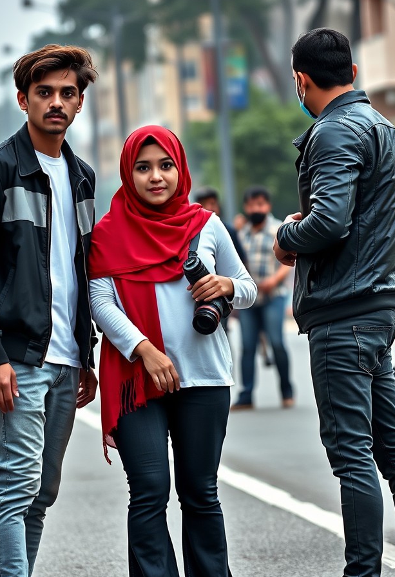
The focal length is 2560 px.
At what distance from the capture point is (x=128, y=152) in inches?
347

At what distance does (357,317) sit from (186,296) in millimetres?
656

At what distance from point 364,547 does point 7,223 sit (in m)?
1.61

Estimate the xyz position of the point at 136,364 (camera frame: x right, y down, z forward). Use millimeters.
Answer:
(-210, 262, 8777)

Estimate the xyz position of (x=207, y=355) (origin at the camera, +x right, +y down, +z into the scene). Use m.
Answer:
(0.04, 0.23, 8.82)

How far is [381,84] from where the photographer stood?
2934 inches

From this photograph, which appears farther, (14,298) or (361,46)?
(361,46)

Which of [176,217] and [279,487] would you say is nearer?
[176,217]

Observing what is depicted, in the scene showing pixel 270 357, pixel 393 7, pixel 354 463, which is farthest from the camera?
pixel 393 7

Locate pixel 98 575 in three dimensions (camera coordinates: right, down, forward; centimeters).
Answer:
(-43, 126, 1124)

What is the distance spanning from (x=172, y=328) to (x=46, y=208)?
23.5 inches

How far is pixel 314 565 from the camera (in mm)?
11149

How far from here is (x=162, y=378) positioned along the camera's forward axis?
8.58m

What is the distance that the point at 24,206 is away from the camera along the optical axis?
863 centimetres

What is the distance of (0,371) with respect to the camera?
27.6 ft

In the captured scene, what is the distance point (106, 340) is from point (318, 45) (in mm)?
1296

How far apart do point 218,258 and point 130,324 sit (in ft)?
1.82

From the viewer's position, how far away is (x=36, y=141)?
29.2 ft

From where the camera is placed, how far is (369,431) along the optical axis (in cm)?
857

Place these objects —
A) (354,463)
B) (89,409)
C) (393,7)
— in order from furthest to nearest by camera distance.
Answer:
(393,7), (89,409), (354,463)

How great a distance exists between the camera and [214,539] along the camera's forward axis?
29.1 feet

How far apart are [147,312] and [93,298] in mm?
201
